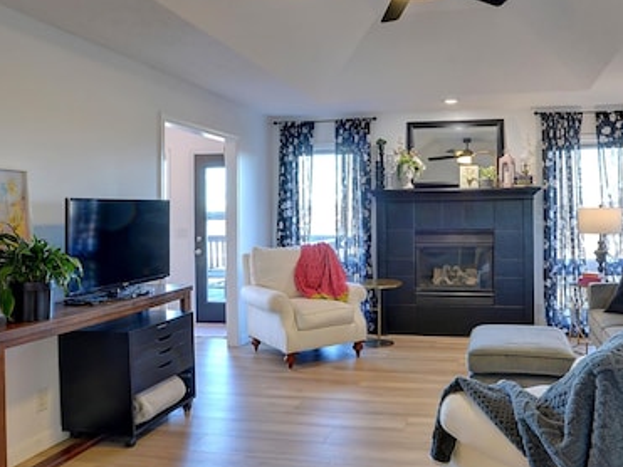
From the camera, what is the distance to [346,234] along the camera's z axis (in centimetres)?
615

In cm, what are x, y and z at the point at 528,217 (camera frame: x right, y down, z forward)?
(237, -17, 536)

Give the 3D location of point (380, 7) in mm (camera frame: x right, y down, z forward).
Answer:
(570, -1851, 4115)

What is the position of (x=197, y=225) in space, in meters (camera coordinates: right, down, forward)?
(-1.29, -0.10, 6.39)

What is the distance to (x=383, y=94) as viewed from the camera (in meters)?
5.20

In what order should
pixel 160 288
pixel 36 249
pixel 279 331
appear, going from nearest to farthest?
pixel 36 249 → pixel 160 288 → pixel 279 331

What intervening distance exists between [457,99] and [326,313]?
102 inches

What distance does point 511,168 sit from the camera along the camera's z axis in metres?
5.39

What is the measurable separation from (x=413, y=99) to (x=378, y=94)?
414mm

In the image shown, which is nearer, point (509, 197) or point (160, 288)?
point (160, 288)

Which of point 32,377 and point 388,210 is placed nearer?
point 32,377

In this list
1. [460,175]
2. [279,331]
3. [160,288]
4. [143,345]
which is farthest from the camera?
[460,175]

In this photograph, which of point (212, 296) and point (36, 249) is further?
point (212, 296)

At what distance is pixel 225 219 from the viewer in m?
5.69

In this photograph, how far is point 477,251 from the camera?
5719mm

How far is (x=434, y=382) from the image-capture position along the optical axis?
4.11 m

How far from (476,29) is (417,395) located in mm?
2989

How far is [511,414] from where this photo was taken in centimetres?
178

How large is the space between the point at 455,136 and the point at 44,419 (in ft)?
15.0

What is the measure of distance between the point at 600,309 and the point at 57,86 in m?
4.44

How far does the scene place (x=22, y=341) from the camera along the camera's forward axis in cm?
273

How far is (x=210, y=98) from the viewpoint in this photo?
199 inches

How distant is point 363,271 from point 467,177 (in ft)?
5.35
